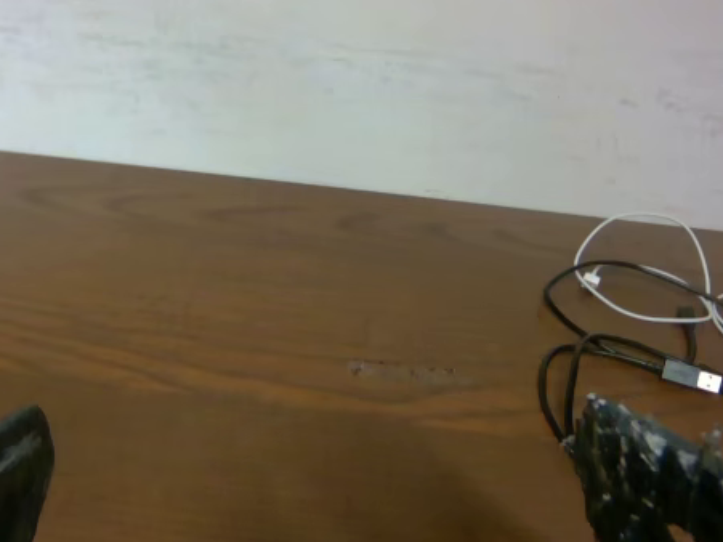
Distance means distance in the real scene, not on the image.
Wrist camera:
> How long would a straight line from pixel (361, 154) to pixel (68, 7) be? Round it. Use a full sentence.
distance from pixel (361, 154) to pixel (68, 7) is roughly 35cm
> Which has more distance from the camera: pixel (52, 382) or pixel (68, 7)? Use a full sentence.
Of pixel (68, 7) and pixel (52, 382), the one with the larger depth is pixel (68, 7).
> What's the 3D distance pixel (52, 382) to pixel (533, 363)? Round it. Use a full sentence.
Going straight from pixel (52, 382) to pixel (533, 363) covers 33cm.
